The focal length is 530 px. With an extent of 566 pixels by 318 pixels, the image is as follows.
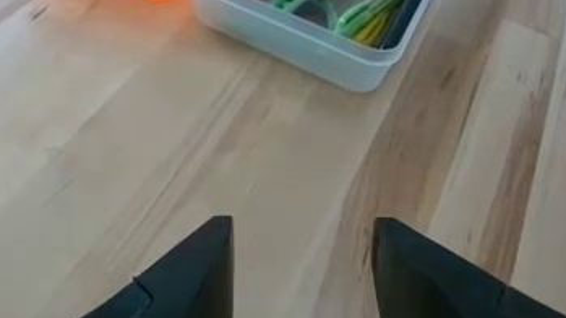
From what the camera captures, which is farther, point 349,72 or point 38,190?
point 349,72

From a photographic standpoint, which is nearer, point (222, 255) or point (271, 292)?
point (222, 255)

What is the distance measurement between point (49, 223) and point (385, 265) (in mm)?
184

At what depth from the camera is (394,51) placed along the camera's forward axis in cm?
28.1

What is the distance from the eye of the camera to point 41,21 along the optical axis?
0.306 m

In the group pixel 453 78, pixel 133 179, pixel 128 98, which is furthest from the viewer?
pixel 453 78

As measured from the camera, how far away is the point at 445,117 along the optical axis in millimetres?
313

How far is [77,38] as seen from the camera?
30.3cm

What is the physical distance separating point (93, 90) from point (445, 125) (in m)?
0.200

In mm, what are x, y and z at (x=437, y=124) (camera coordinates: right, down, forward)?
(89, -20, 308)

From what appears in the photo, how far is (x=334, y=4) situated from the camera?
343mm

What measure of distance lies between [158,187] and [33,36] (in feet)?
0.420

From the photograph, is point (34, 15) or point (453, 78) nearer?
point (34, 15)

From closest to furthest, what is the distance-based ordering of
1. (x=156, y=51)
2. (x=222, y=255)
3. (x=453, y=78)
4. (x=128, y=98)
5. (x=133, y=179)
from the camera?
1. (x=222, y=255)
2. (x=133, y=179)
3. (x=128, y=98)
4. (x=156, y=51)
5. (x=453, y=78)

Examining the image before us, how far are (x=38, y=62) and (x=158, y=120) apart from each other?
7.9 cm

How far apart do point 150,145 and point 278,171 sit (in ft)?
0.219

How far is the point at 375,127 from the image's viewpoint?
29.9 cm

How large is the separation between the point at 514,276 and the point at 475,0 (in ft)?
0.727

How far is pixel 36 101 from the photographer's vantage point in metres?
0.271

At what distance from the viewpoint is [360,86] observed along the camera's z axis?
30.0 cm

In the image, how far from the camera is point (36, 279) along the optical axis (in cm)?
21.6

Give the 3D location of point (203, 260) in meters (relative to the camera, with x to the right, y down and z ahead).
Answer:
(-0.013, 0.016, 0.082)

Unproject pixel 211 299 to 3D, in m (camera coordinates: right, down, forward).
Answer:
(-0.011, 0.021, 0.078)
